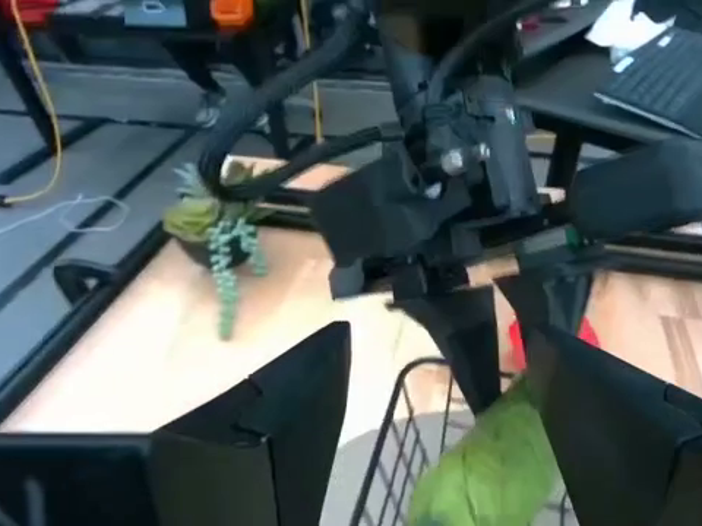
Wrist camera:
1. how far away is the spot at pixel 638,269 from the camera in this shot
[centimeters] Return JSON.
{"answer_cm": 56}
2. If I'm looking through this camera, how far away is the spot at pixel 43,262 in centimeters? Return JSON.
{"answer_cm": 219}
3. At what distance from the camera does the spot at pixel 392,463 appear in centimeters? Return JSON.
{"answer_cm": 40}
4. Depth reading at the spot at pixel 660,422 in centimeters? Return JSON.
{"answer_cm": 6}
5. What's the depth to the spot at pixel 263,433 in centimeters? Return JSON.
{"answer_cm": 6}
6. What is the depth value of the spot at pixel 597,363 in centimeters? Return JSON.
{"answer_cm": 8}
7. What's the distance to the spot at pixel 496,69 from the camera position in centimeters? Return JSON.
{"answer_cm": 20}
